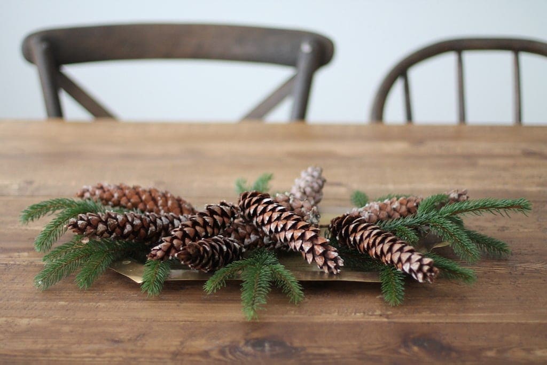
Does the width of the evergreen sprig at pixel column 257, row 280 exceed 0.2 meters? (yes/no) No.
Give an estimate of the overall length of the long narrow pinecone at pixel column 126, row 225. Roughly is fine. Around 0.13 meters.
